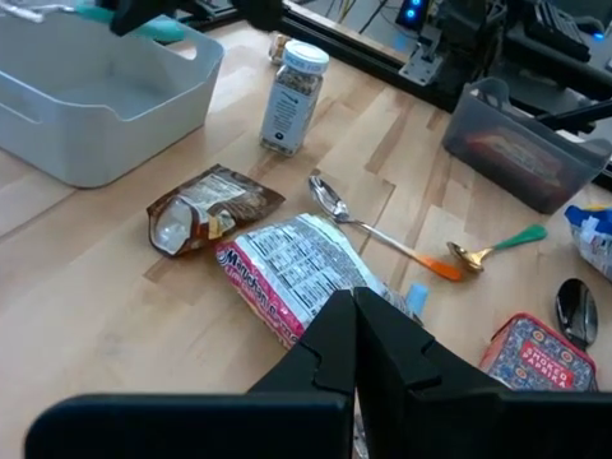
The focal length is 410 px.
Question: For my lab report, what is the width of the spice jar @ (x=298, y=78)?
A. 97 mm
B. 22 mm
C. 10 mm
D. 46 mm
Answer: D

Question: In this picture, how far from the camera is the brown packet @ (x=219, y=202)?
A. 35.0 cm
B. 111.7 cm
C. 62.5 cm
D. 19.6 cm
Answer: A

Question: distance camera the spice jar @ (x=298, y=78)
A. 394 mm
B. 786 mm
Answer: A

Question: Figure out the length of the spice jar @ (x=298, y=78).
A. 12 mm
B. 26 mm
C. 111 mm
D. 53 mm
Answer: C

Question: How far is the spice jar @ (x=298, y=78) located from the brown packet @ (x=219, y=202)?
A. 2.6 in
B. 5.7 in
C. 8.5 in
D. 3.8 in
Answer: B

